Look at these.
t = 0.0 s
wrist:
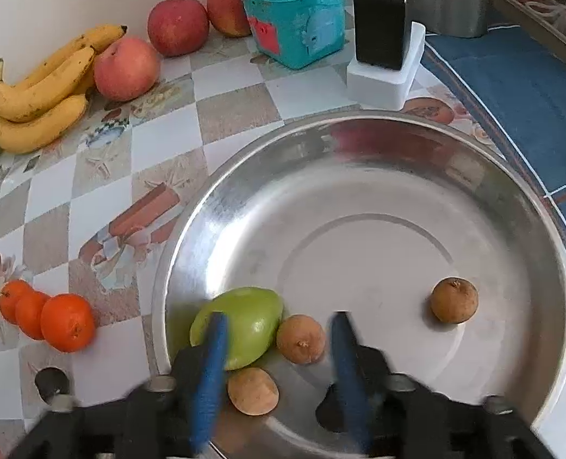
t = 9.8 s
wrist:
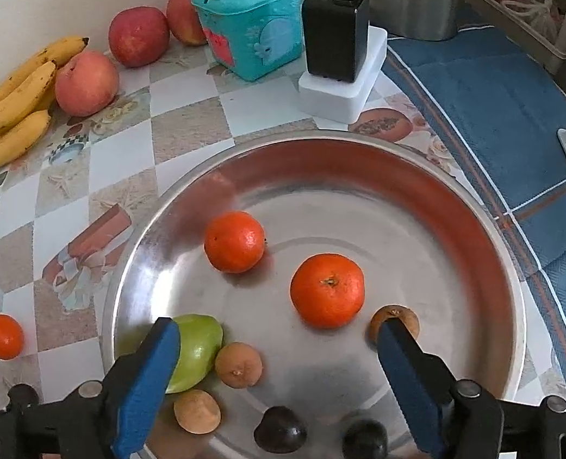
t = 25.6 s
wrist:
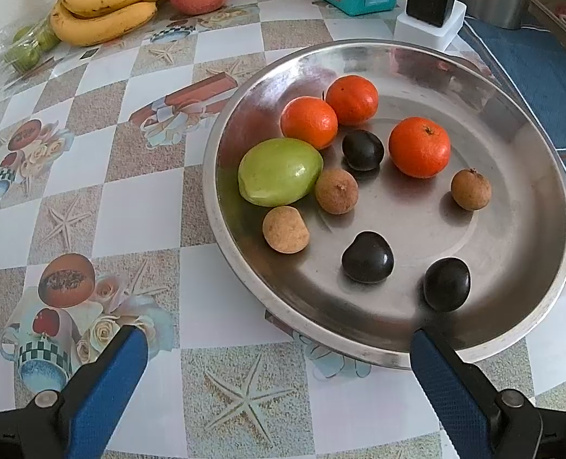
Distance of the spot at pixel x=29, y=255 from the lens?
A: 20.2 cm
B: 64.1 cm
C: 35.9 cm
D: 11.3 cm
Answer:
A
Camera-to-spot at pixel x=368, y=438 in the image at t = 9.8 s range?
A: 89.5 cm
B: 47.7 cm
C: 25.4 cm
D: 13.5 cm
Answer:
D
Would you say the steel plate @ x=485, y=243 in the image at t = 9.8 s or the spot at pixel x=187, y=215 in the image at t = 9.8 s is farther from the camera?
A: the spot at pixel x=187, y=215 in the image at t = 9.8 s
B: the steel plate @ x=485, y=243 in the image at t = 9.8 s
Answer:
A
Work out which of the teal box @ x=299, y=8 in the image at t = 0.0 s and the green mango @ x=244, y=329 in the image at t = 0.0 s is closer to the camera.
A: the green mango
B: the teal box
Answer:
A
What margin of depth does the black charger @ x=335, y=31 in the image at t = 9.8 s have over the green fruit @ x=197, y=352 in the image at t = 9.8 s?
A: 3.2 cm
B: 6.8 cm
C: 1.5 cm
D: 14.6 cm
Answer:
A
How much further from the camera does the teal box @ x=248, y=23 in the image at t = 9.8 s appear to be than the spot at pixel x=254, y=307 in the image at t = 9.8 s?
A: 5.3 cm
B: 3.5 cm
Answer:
B
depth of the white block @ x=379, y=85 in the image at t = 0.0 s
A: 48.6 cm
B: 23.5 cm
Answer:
B
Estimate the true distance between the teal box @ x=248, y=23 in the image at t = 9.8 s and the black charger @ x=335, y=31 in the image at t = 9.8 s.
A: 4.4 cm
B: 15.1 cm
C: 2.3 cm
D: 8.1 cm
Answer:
D
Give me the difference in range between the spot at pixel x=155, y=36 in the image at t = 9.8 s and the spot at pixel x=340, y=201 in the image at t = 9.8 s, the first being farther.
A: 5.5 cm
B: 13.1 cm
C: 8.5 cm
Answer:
C
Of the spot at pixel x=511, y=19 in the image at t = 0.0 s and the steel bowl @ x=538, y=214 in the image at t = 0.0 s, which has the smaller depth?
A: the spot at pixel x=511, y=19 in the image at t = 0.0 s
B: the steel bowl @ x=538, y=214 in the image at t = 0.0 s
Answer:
B
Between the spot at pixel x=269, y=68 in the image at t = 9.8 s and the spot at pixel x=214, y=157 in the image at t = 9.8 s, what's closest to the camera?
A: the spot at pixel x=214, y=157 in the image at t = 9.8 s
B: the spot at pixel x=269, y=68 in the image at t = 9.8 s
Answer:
A
